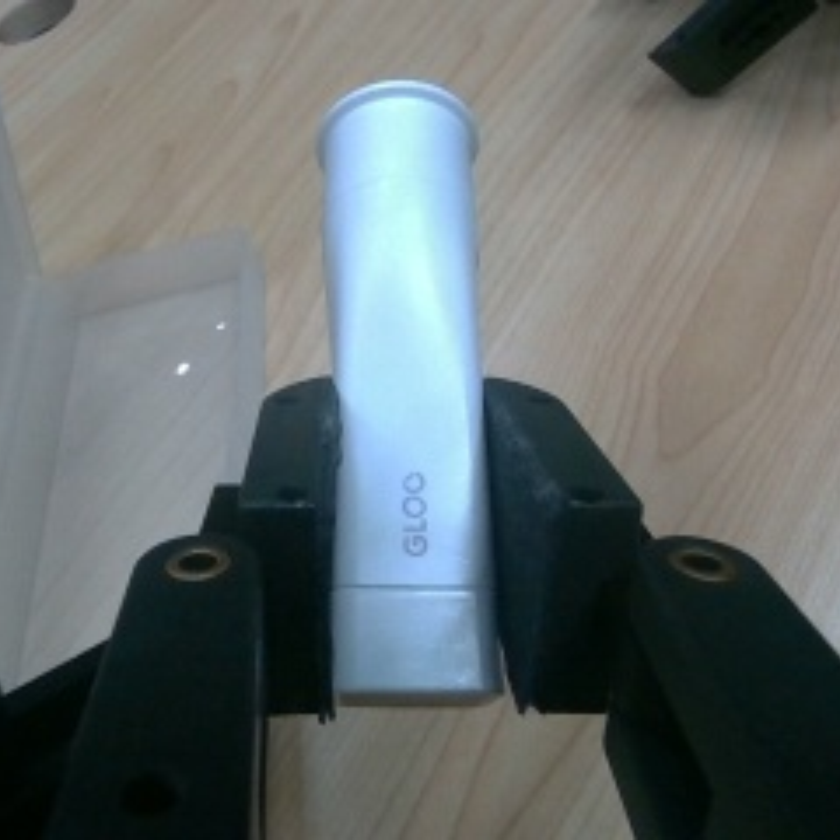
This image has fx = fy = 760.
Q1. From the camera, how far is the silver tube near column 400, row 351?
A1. approx. 3.9 in

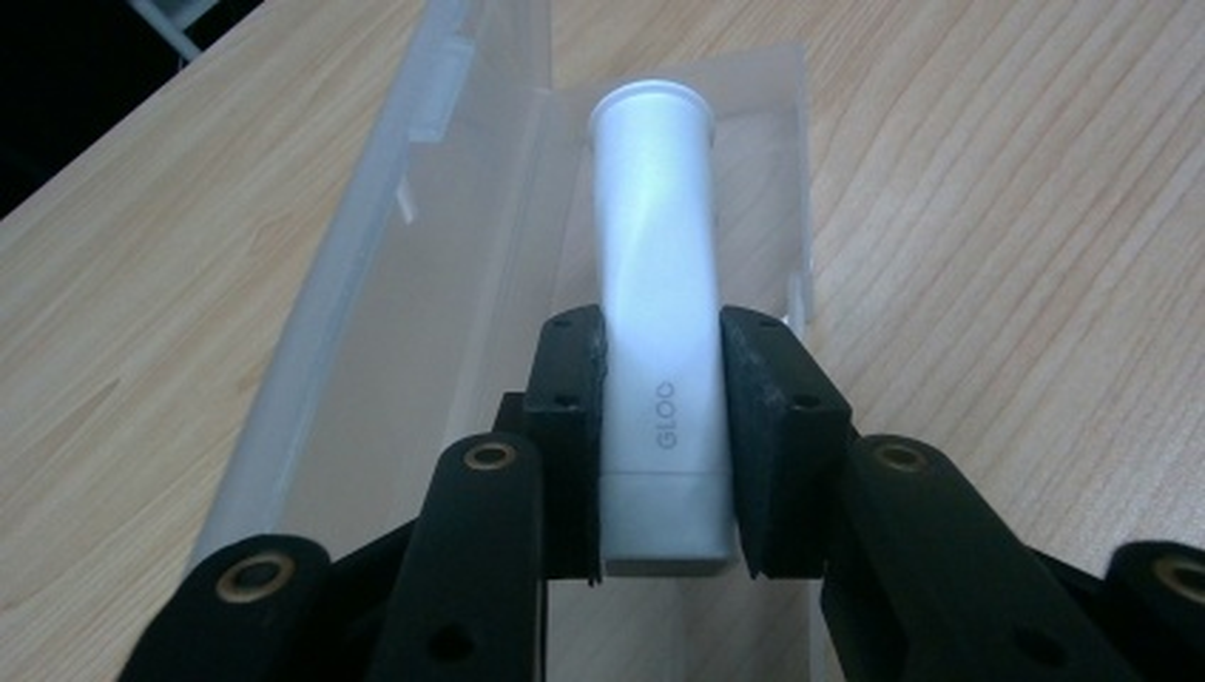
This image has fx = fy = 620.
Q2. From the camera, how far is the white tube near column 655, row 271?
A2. approx. 4.0 in

